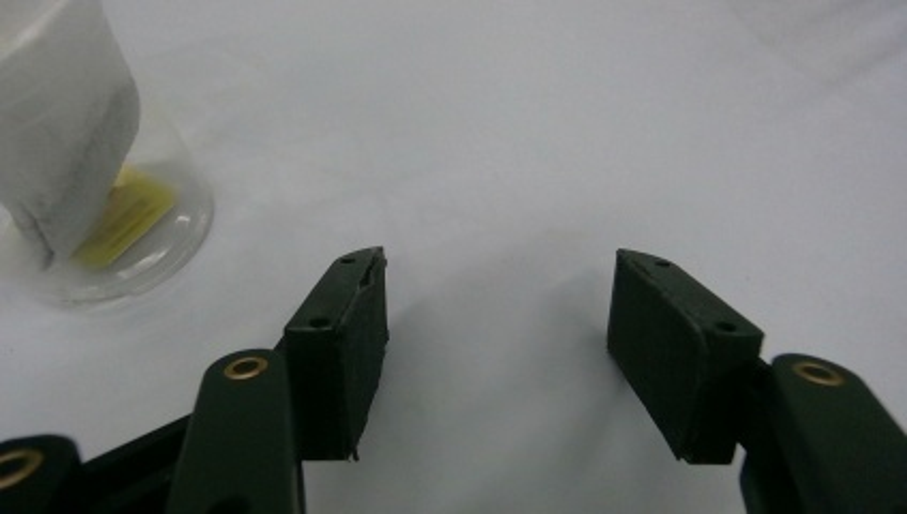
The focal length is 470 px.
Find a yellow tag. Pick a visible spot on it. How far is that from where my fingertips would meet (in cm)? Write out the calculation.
Where the fingertips would meet: pixel (493, 288), depth ~ 11.4 cm
Yellow tag: pixel (123, 215), depth ~ 12.7 cm
Forward = object depth - fingertip depth = 12.7 - 11.4 = 1.3 cm
Right of the fingertips ~ -10.1 cm
Down from the fingertips ~ -1.9 cm
Total distance = sqrt(forward**2 + right**2 + down**2) = sqrt(1.3**2 + (-10.1)**2 + (-1.9)**2) = 10.4 cm
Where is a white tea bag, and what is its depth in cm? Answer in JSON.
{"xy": [65, 129], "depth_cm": 8.3}
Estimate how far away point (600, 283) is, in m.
0.12
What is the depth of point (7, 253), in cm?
12.5
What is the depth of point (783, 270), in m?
0.12
